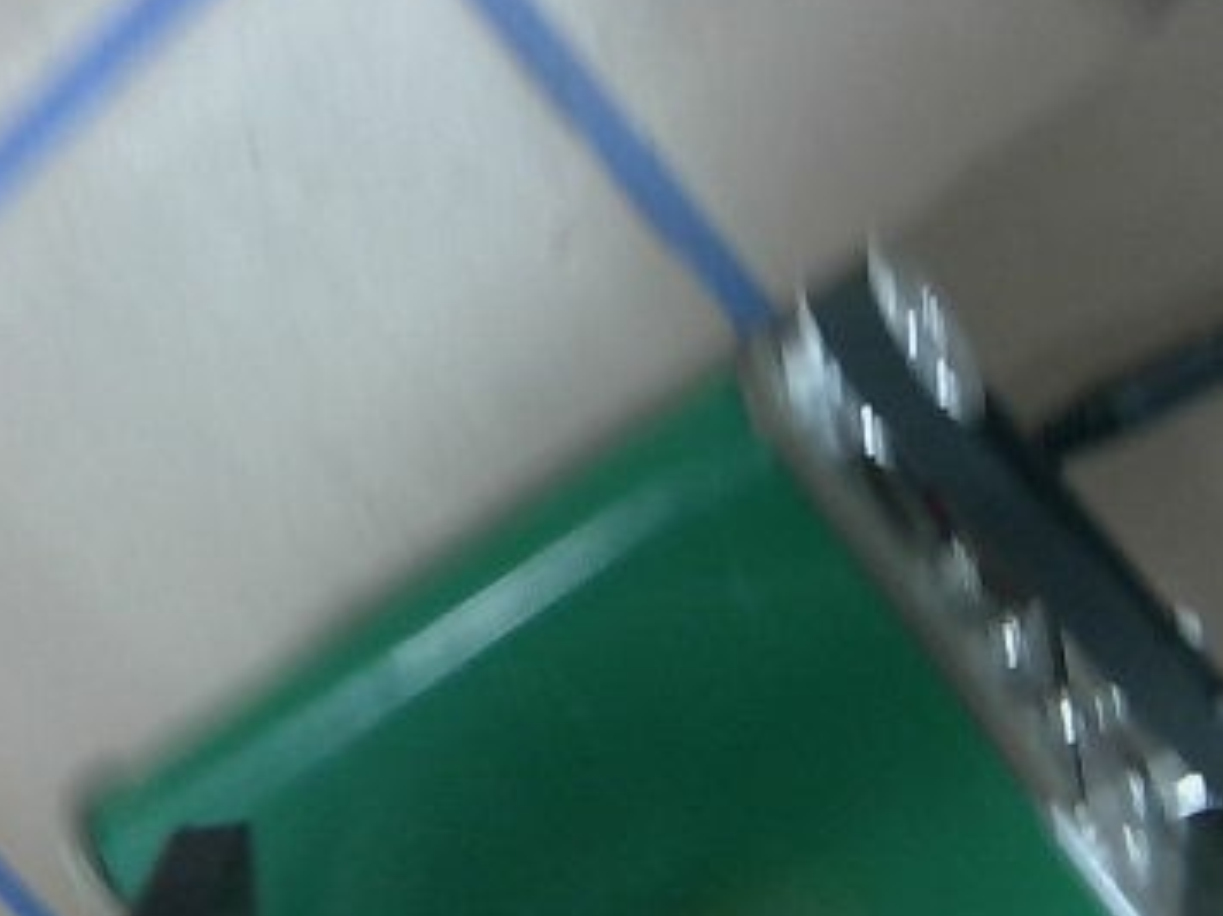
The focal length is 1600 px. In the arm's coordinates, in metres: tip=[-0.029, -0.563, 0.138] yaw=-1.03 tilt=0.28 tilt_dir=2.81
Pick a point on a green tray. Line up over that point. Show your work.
Green tray: pixel (628, 807)
Going straight down, the gripper lands at: (784, 524)
Gap right in the image ≈ -0.024 m
Gap up in the image ≈ -0.052 m
Image right, in the arm's axes = (cos(yaw), sin(yaw)) = (cos(-1.03), sin(-1.03)) = (0.515, -0.857)
Image up, in the arm's axes = (-sin(yaw), cos(yaw)) = (0.857, 0.515)
Move = gap right · image right + gap up · image up = -0.024 · (0.515, -0.857) + (-0.052) · (0.857, 0.515) = (-0.057, -0.006) m
Goal = tip + move = (-0.029, -0.563) + (-0.057, -0.006) = (-0.086, -0.569) m
Length of the move = √((-0.057)² + (-0.006)²) = 0.057 m
Lined up already (within 0.02 m)? 0.057 ≥ 0.02, so no
